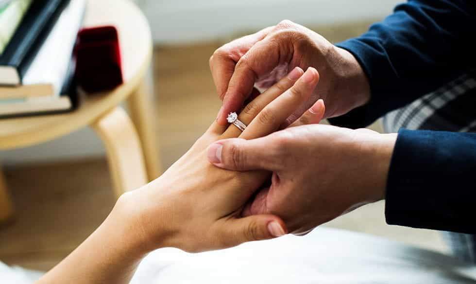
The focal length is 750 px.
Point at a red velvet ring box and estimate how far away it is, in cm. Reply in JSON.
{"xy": [98, 59], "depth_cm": 75.2}
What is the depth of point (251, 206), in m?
0.628
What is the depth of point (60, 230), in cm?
106.4
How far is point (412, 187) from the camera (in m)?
0.583
